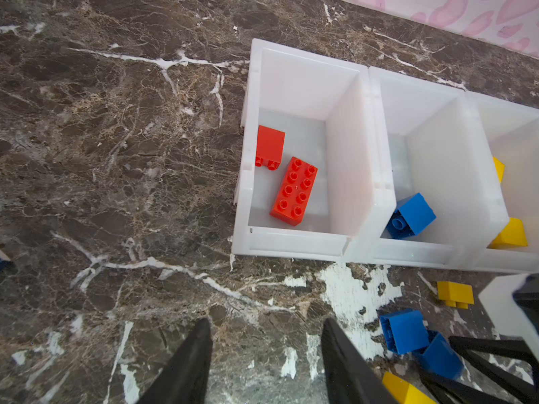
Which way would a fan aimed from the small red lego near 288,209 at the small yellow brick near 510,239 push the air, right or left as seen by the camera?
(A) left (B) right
(B)

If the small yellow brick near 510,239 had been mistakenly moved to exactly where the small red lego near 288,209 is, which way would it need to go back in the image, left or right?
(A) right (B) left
(A)

